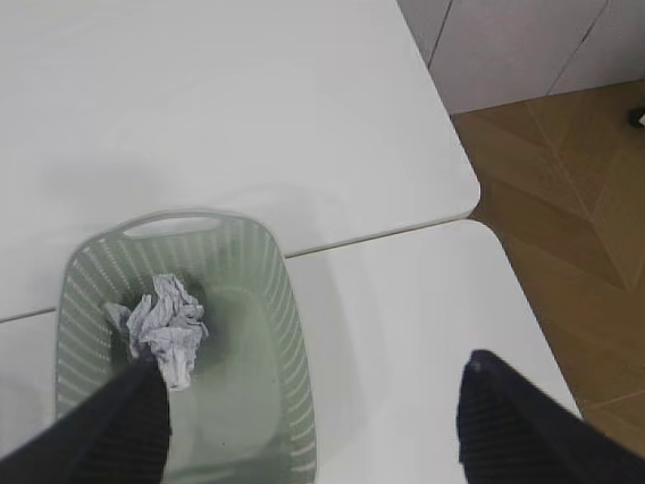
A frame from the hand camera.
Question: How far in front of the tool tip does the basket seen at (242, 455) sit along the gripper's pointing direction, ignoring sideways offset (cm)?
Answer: 21.6

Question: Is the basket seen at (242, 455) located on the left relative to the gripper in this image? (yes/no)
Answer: Yes

